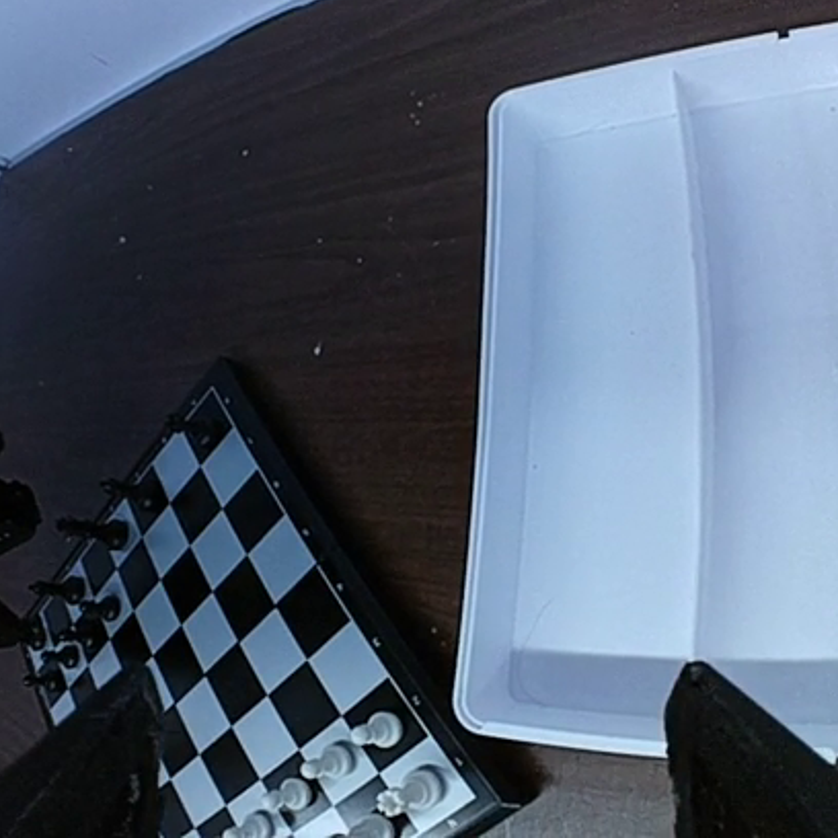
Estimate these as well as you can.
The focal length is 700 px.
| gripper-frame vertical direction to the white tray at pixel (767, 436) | down |
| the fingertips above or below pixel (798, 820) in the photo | above |
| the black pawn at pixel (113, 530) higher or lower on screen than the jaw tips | higher |
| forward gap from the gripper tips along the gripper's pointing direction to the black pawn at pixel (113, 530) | 24.4 centimeters |
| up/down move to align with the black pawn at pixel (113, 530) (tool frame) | down 17.3 centimeters |
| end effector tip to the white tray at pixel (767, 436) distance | 19.5 centimeters |
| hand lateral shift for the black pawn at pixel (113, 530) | left 17.8 centimeters |
